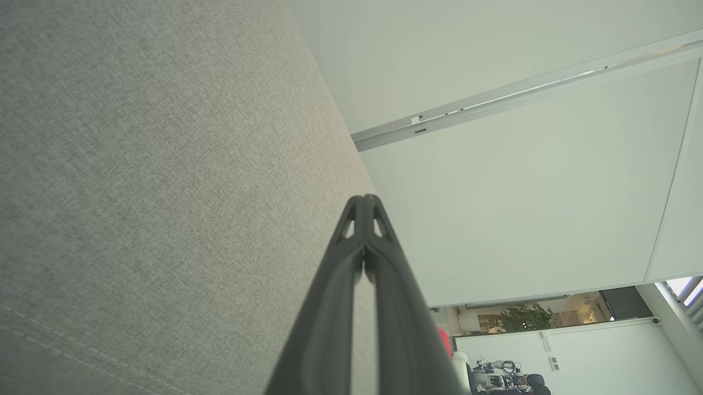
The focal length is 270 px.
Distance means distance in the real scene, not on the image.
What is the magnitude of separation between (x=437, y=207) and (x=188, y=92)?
3.154 ft

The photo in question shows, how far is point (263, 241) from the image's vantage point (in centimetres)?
24.6

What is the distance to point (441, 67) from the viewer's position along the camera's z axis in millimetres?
726

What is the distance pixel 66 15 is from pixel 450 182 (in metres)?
0.972

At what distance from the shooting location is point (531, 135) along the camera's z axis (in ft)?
2.673

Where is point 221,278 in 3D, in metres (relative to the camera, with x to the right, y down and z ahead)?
(-0.100, 0.068, 0.202)

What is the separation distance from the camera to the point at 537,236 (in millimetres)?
1058

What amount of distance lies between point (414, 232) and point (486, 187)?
1.116ft

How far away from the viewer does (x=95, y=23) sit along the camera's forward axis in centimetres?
15.0

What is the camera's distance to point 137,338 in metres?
0.153

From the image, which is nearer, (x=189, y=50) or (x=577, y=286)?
(x=189, y=50)

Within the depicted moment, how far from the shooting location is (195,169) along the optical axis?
0.195 m

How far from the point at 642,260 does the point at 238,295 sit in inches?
61.44

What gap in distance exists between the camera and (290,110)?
32.7 cm

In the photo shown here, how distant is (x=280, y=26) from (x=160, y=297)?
1.147 feet

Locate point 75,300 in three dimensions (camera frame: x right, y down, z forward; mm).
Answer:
(-144, 58, 131)

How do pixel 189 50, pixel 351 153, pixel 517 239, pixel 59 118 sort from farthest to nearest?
1. pixel 517 239
2. pixel 351 153
3. pixel 189 50
4. pixel 59 118

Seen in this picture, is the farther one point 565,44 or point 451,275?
point 451,275

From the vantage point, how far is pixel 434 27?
2.188 feet

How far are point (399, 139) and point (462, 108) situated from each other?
21.0cm

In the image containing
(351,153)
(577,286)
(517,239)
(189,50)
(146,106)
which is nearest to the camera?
(146,106)

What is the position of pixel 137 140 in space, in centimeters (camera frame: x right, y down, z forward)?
(-13.4, -3.1, 16.3)
